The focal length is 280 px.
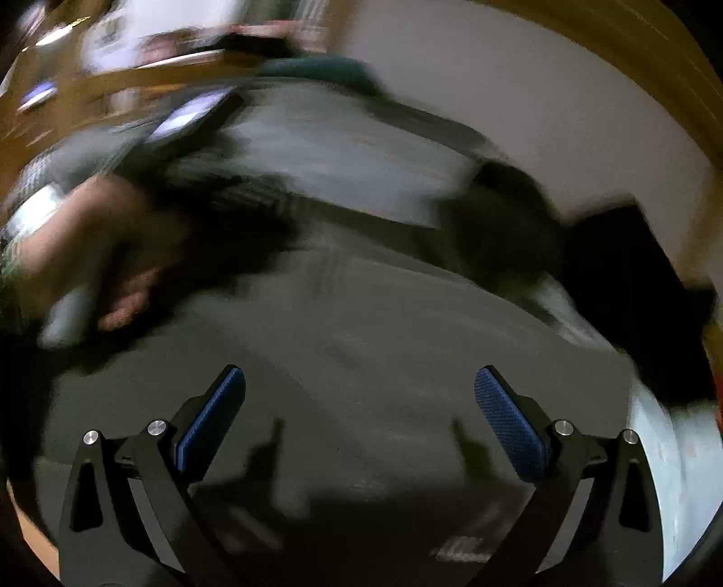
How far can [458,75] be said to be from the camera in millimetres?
793

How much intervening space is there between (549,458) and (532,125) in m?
1.128

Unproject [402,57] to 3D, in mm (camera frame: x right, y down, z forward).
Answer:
(158, -1003, 850)

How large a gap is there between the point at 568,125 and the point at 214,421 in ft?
3.952

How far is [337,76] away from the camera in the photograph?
28.86 inches

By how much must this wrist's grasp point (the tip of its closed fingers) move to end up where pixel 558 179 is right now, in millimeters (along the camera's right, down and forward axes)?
(731, -470, 668)

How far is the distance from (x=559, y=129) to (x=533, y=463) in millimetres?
1140

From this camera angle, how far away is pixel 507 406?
82mm

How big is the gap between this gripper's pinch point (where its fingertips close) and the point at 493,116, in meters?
1.101

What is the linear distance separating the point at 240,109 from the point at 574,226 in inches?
26.30

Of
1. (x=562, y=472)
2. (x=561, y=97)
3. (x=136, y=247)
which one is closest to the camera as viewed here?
(x=562, y=472)

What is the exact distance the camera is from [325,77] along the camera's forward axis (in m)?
0.736

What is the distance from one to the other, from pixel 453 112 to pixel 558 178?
0.484 metres

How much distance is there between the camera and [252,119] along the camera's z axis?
48.4 centimetres

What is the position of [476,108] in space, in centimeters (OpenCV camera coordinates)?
(42.6, -71.5, 83.1)

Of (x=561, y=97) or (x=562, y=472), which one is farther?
(x=561, y=97)

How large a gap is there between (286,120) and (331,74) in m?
0.436

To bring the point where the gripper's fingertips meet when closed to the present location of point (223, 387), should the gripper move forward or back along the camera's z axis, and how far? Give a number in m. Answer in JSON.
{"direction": "back", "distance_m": 0.040}

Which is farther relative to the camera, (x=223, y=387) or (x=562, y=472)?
(x=223, y=387)

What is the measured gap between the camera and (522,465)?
64 millimetres

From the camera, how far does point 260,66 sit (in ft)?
2.304

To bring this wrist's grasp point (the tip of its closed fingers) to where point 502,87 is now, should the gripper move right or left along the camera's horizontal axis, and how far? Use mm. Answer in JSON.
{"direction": "right", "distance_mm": 518}

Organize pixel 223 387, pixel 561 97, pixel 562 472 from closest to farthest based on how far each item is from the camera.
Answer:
pixel 562 472 → pixel 223 387 → pixel 561 97

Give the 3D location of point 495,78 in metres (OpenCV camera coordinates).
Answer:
(0.497, -0.822, 0.729)

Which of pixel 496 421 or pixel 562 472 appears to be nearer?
pixel 562 472

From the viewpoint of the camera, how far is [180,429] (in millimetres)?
61

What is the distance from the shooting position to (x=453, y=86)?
0.828m
